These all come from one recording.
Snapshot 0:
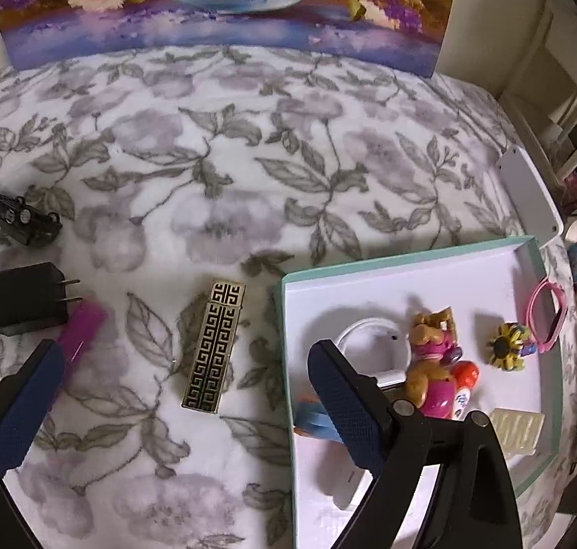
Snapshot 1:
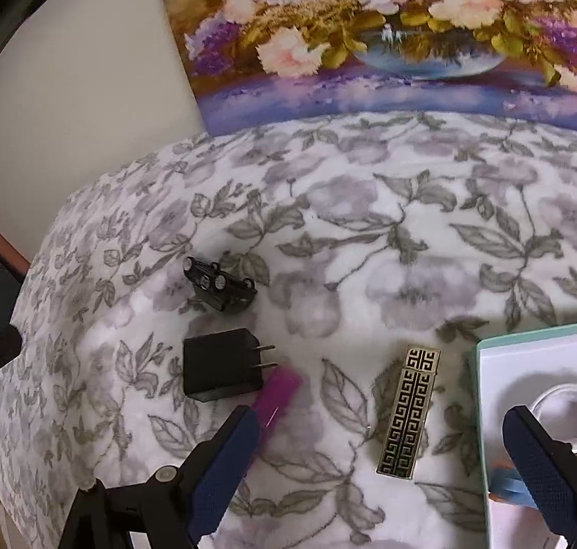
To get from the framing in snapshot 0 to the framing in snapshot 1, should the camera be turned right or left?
Left.
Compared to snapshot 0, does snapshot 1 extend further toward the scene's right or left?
Left.
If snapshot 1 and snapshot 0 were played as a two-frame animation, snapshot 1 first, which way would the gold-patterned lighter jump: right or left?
Left.
